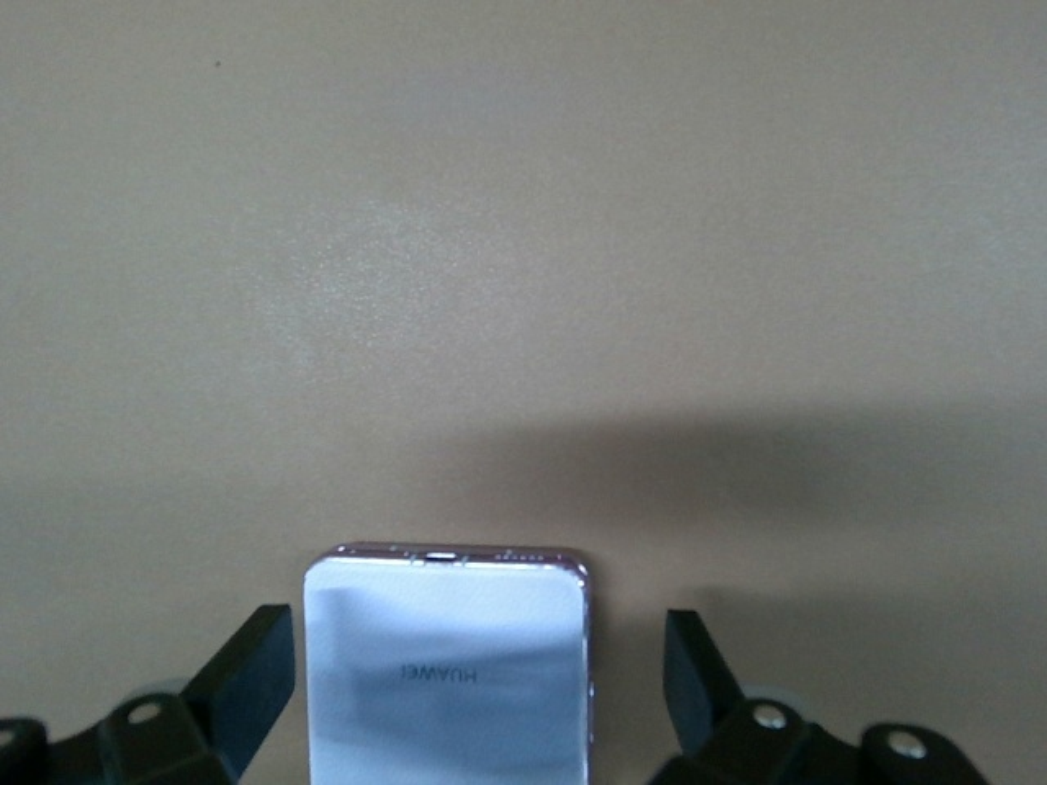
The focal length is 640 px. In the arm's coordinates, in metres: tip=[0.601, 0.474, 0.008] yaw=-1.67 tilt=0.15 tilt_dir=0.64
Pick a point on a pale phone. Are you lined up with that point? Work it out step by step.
Pale phone: pixel (445, 672)
Where the gripper would land: (485, 625)
Gap right in the image ≈ -0.010 m
Gap up in the image ≈ -0.012 m
Image right, in the arm's axes = (cos(yaw), sin(yaw)) = (cos(-1.67), sin(-1.67)) = (-0.099, -0.995)
Image up, in the arm's axes = (-sin(yaw), cos(yaw)) = (0.995, -0.099)
Move = gap right × image right + gap up × image up = -0.010 × (-0.099, -0.995) + (-0.012) × (0.995, -0.099) = (-0.011, 0.011) m
Goal = tip + move = (0.601, 0.474) + (-0.011, 0.011) = (0.590, 0.485) m
Length of the move = √((-0.011)² + 0.011²) = 0.016 m
Lined up (within 0.02 m)? 0.016 < 0.02, so yes
